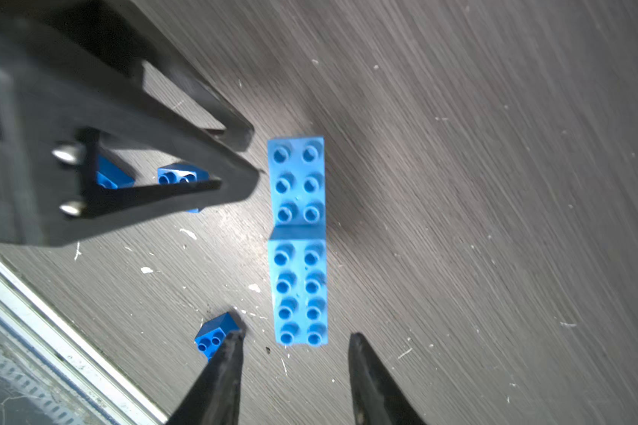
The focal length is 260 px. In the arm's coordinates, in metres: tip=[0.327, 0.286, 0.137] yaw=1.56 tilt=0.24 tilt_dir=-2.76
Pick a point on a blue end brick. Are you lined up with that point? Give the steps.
Blue end brick: pixel (297, 241)
Where the gripper would land: (316, 282)
Gap right in the image ≈ -0.010 m
Gap up in the image ≈ 0.020 m
Image right, in the arm's axes = (cos(yaw), sin(yaw)) = (cos(1.56), sin(1.56)) = (0.011, 1.000)
Image up, in the arm's axes = (-sin(yaw), cos(yaw)) = (-1.000, 0.011)
Move = gap right × image right + gap up × image up = -0.010 × (0.011, 1.000) + 0.020 × (-1.000, 0.011) = (-0.020, -0.010) m
New position = tip + move = (0.327, 0.286) + (-0.020, -0.010) = (0.307, 0.276) m
Length of the move = √((-0.020)² + (-0.010)²) = 0.022 m
Lined up (within 0.02 m)? 0.022 ≥ 0.02, so no
